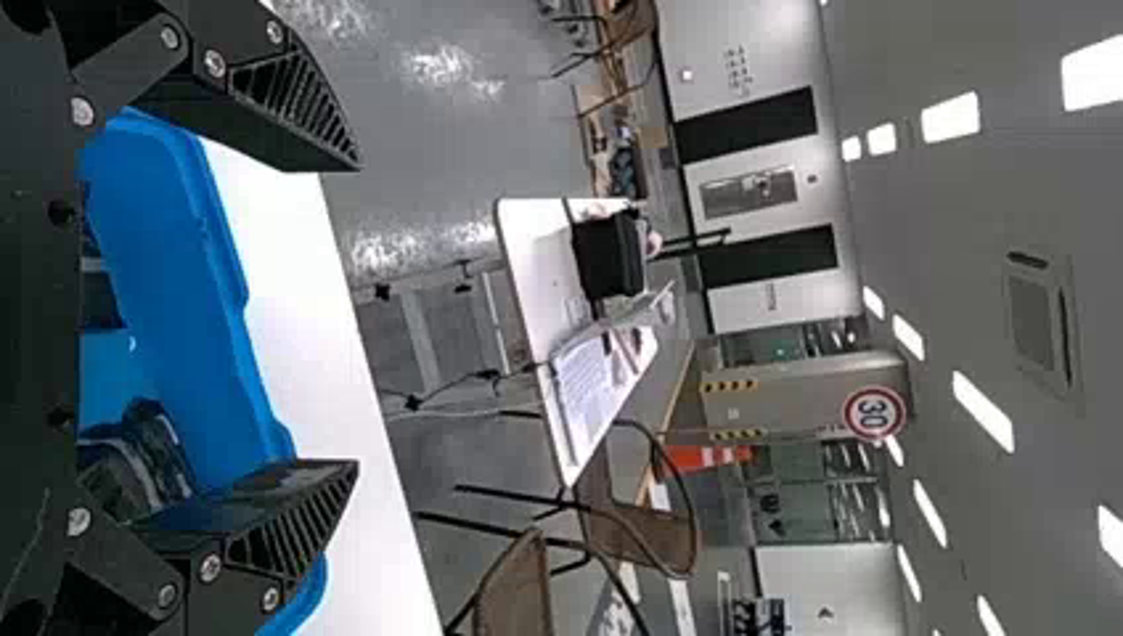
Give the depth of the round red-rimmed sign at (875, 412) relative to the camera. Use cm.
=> 450.3
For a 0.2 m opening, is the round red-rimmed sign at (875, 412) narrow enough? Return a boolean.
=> false
